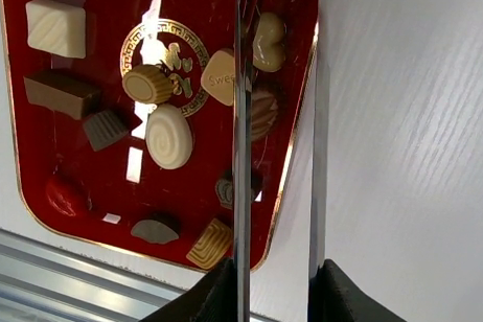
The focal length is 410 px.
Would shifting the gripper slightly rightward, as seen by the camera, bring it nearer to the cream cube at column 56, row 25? No.
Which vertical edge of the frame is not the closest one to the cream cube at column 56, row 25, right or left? Right.
